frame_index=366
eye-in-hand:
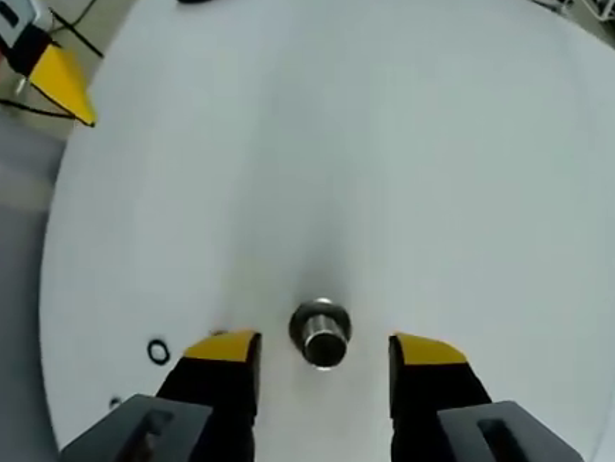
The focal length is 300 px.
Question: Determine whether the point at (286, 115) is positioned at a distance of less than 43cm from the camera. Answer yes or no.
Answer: yes

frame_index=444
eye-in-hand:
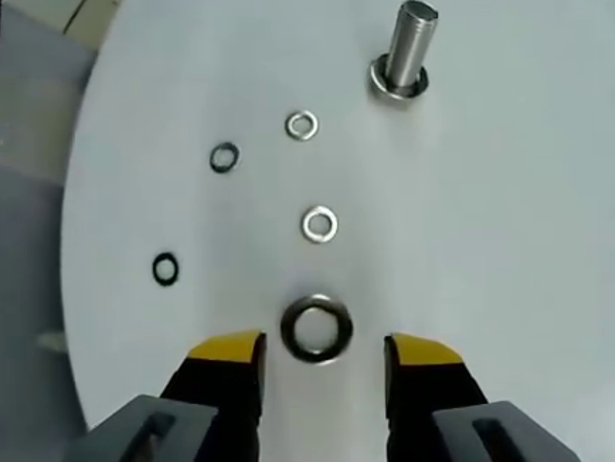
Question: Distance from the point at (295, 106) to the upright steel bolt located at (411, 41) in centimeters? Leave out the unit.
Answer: 7.9

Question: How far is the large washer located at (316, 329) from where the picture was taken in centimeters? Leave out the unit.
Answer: 14.6

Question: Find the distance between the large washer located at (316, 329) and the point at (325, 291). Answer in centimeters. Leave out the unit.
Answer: 2.0

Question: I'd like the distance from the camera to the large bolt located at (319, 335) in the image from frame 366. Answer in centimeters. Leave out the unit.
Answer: 11.6

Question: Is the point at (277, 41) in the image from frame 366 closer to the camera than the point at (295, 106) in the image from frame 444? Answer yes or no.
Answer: no

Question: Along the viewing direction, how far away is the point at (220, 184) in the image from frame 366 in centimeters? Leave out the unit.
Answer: 19.9

